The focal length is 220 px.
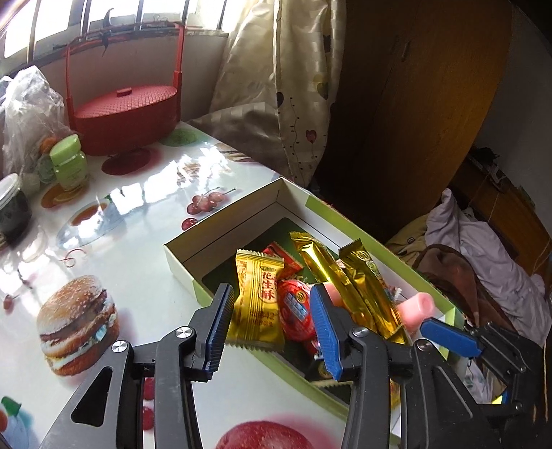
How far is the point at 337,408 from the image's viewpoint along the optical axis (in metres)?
0.102

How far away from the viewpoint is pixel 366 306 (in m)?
0.157

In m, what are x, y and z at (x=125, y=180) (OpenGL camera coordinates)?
(-0.197, 0.060, -0.239)

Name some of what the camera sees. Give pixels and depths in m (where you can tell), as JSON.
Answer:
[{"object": "shallow green-edged box", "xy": [185, 260]}, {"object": "red wrapped sweet", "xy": [295, 310], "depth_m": 0.143}, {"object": "yellow peanut-candy packet", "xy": [259, 301], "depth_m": 0.126}]

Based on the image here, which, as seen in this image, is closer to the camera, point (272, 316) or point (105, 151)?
point (272, 316)

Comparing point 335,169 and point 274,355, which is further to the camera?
point 335,169

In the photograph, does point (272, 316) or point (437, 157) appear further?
point (437, 157)

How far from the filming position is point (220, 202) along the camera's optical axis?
245 millimetres

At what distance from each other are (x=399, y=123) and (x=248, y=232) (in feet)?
2.555

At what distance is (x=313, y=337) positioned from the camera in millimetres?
139

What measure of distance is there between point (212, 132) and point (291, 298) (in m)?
0.544

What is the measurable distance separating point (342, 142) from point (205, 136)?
25.15 inches

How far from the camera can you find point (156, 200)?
0.226 metres

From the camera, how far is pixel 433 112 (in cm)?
57.7

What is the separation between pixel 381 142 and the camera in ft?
2.495

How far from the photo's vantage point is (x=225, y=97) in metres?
0.584

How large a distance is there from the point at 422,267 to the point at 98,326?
2.610ft

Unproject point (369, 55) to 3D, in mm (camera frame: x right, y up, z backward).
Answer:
(346, 620, -586)
